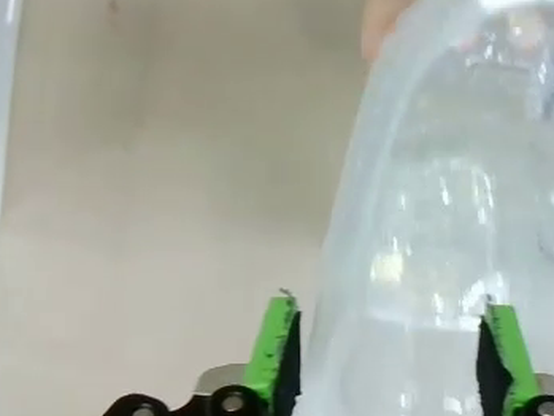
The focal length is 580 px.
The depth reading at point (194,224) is 38.6 cm.
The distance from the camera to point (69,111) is 35.7 cm.
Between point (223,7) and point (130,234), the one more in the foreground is point (223,7).
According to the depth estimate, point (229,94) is 34.6 cm from the camera.
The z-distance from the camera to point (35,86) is 35.0 cm.
